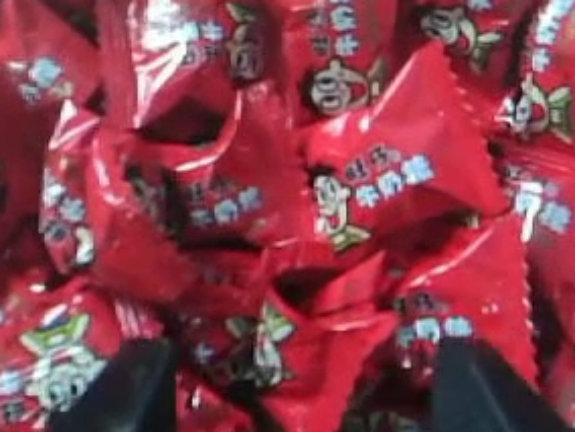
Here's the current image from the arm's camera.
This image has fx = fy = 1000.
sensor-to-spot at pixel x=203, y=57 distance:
17.5cm
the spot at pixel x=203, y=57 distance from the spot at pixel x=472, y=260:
5.9cm
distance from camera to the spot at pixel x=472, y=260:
15.8cm
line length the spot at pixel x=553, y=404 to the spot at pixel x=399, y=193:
4.1cm
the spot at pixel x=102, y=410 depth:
9.7cm
